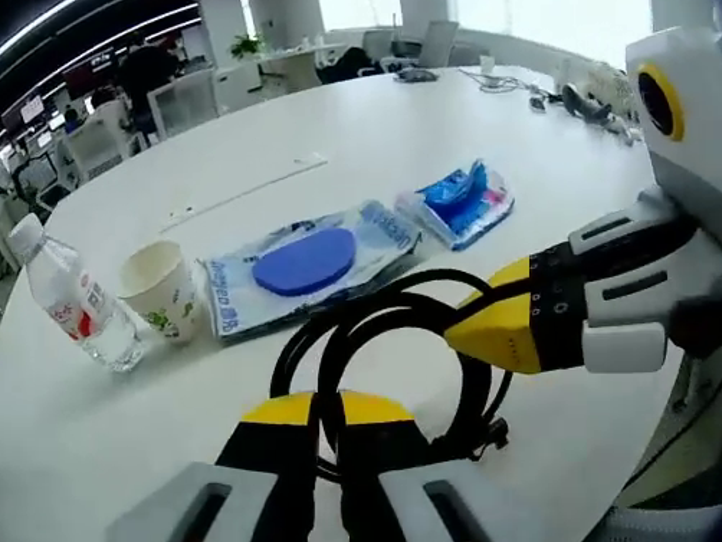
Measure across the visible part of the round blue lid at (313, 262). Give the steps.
Real size: about 10.5 cm
Edge pixels: (259, 285), (354, 245)
Apparent size = sqrt((354 - 259)^2 + (285 - 245)^2) = 103 px
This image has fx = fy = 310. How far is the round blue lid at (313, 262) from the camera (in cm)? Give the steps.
Distance from the camera = focal length * real size / apparent size = 310 * 10.5 / 103 = 31.6 cm
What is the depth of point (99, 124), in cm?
180.5
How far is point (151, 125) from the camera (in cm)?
207.7
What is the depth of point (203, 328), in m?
0.28
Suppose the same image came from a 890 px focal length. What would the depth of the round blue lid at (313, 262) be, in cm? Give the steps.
Distance from the camera = focal length * real size / apparent size = 890 * 10.5 / 103 = 90.7 cm
